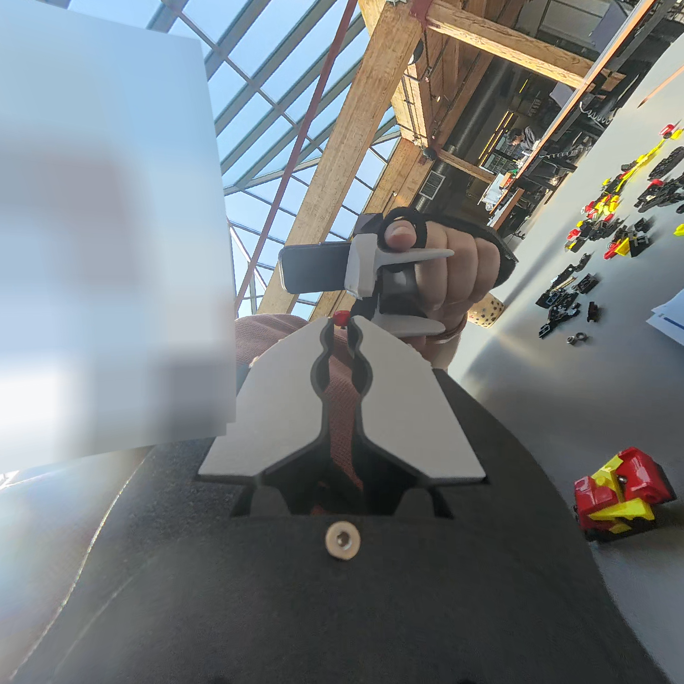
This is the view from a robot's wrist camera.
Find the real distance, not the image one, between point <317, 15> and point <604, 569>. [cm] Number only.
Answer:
642.1
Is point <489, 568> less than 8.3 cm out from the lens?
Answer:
Yes.
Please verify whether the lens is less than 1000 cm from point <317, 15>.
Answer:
Yes.
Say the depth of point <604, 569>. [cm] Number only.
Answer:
12.5
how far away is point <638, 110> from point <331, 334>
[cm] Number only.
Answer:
76.5
